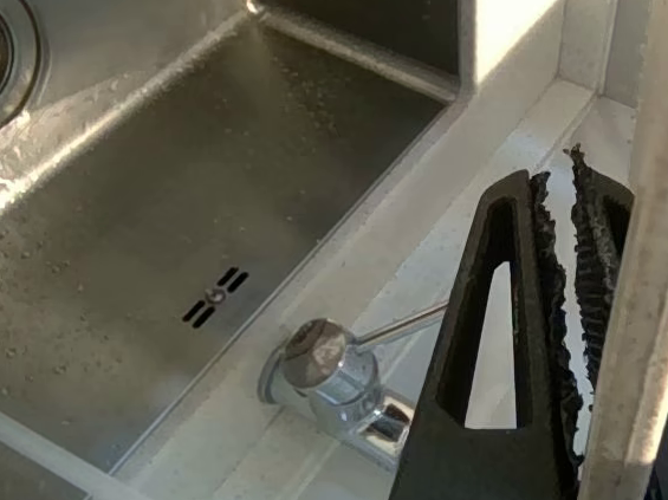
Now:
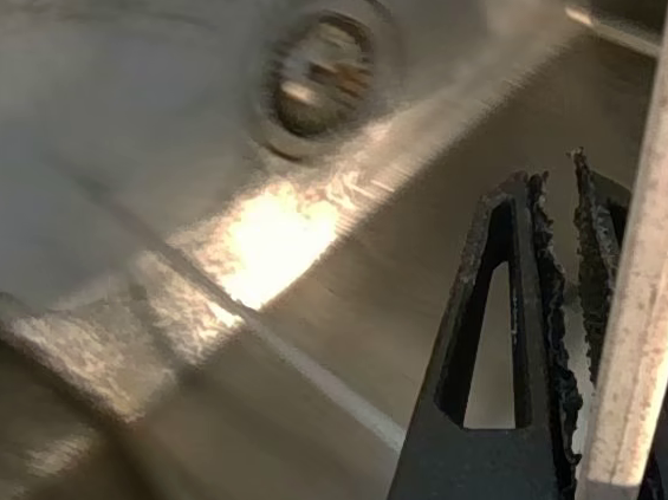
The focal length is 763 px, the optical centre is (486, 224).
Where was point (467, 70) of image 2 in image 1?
[126, 56]
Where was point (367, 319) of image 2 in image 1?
[11, 317]
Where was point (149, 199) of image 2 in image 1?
out of view
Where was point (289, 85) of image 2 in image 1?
out of view
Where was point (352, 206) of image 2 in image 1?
out of view
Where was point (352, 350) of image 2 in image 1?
out of view
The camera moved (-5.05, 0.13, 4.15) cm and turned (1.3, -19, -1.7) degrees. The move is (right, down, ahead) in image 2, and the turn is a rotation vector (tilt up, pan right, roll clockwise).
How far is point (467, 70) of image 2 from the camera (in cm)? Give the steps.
Match in image 1: (126, 56)
Lens distortion: small
With the camera's turn undone = (126, 56) rotated by (-1.3, 19, 1.7) degrees = (407, 82)
Disparity in x = 407 − 467 = -60 px
Pixels from centre = 407 − 486 = -79 px
Depth = (focal length × move right − pixels from centre × move ahead) / disparity = (763 × (-5.05) − (-79) × 4.15) / (-60) = (-3853.15 − (-327.85)) / (-60) = -3525.3 / (-60) = 58.8 cm
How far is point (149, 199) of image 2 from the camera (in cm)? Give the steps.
Match in image 1: out of view, so can't triangulate
Estimated depth ≈ 44.1 cm
